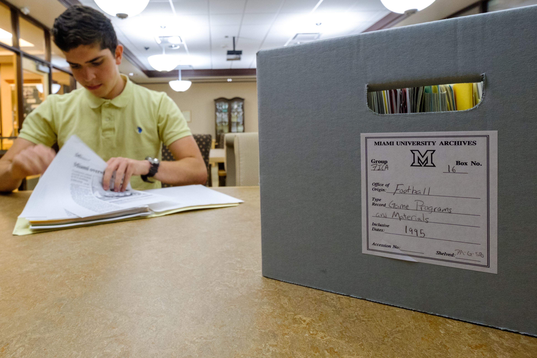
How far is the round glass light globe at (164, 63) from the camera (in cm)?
385.4
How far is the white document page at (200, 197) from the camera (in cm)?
78.3
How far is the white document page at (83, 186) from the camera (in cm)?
66.6
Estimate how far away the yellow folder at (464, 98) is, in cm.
23.1
